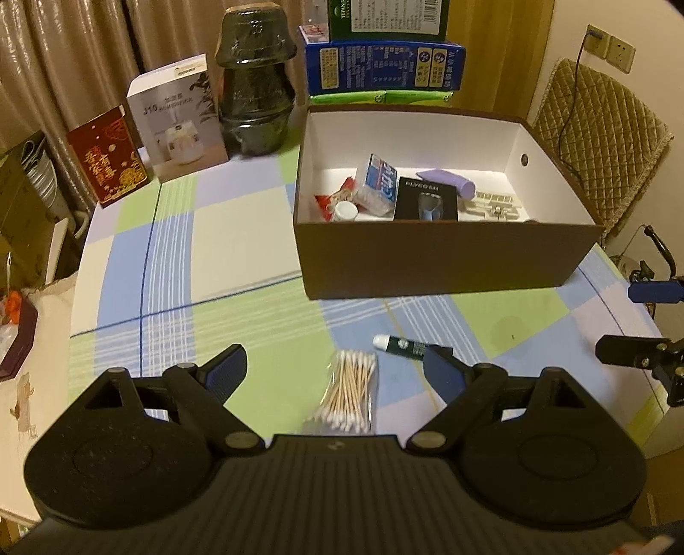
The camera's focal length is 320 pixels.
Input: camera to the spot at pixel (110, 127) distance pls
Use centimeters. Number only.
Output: 36.8
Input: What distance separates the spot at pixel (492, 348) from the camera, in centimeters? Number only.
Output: 30.9
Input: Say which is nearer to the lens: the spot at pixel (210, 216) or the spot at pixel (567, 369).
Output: spot at pixel (567, 369)
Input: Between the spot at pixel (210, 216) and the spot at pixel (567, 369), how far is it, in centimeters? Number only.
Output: 51.5
